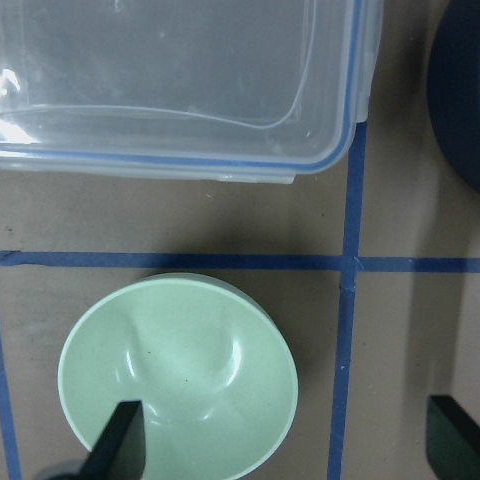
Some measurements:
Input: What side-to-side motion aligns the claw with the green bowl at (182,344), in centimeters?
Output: 5.6 cm left
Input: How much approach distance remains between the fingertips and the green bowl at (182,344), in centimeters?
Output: around 15.0 cm
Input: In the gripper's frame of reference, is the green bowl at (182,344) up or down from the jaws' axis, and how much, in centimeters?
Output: 2.9 cm down
